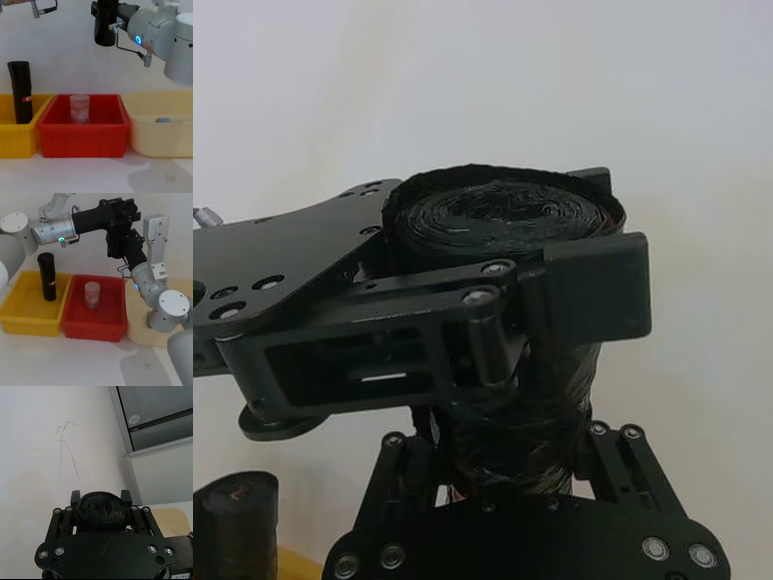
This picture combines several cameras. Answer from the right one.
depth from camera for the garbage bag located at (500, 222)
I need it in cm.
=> 10.9
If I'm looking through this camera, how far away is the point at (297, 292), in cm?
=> 8.1
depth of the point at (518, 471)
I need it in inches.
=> 5.0
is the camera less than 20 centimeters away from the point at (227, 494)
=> no
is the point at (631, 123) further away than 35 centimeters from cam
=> no
